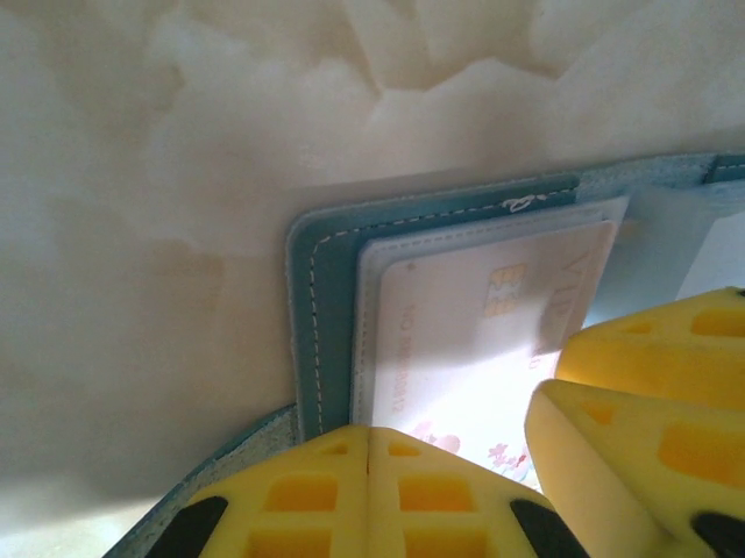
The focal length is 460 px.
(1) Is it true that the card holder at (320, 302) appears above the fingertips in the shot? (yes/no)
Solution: yes
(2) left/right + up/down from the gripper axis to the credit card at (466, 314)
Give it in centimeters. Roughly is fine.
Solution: 2 centimeters right / 3 centimeters up
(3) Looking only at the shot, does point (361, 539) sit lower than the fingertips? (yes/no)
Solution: yes
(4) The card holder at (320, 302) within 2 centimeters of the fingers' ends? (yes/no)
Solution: no
